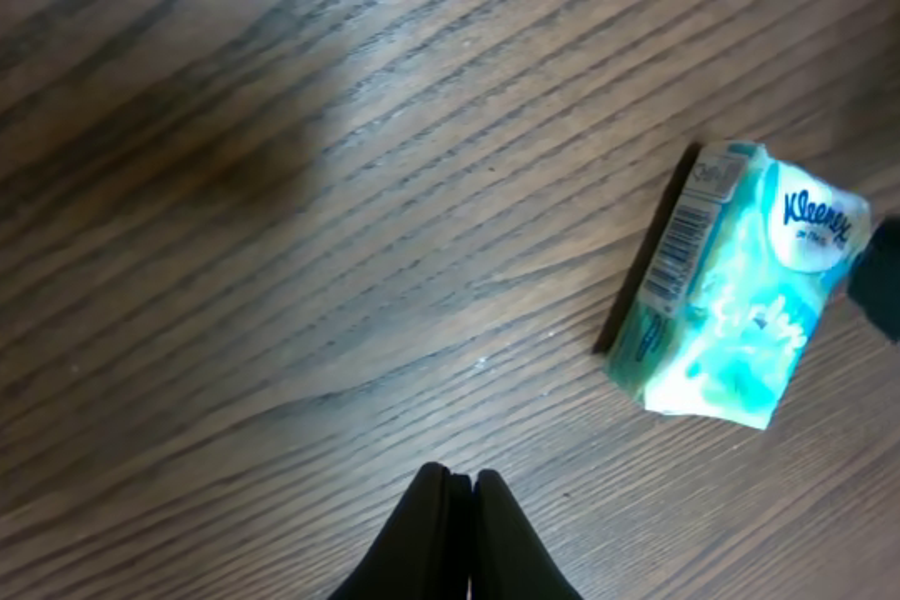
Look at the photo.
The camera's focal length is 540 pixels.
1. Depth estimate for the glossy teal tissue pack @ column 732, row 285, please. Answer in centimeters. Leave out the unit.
14.7
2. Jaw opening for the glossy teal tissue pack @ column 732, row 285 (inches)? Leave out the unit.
2.2
